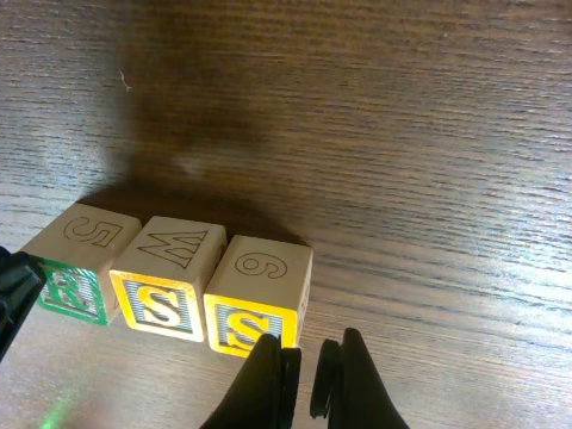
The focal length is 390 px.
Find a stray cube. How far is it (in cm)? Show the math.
Position in the image: (76, 248)
Edge pixels: (60, 312), (90, 206)
Size in the image = √((90 - 60)² + (312 - 206)²) = 110 px
True size ≈ 4.0 cm
Distance = focal length · true size / size in the image = 390 · 4.0 / 110 = 14.2 cm
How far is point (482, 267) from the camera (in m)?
0.129
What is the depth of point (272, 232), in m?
0.141
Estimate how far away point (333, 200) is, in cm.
12.7
